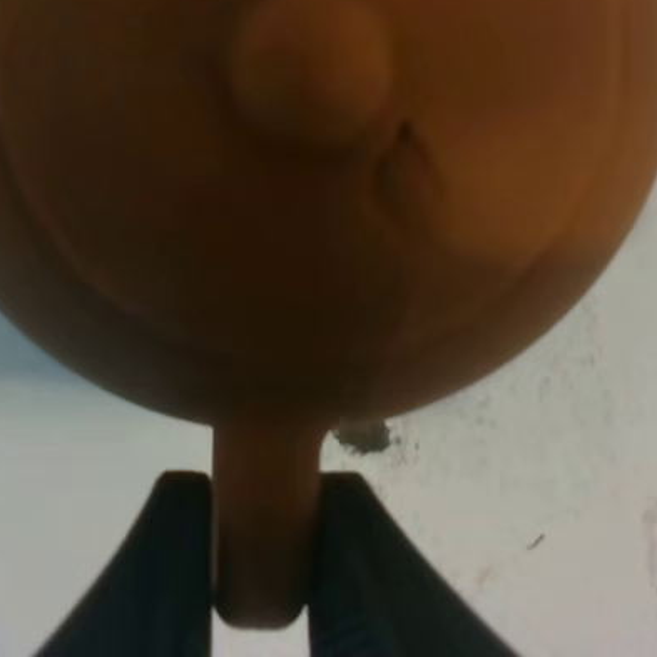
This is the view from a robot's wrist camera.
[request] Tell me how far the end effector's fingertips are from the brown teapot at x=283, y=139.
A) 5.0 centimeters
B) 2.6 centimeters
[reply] A
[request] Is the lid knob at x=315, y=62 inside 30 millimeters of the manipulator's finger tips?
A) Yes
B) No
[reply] B
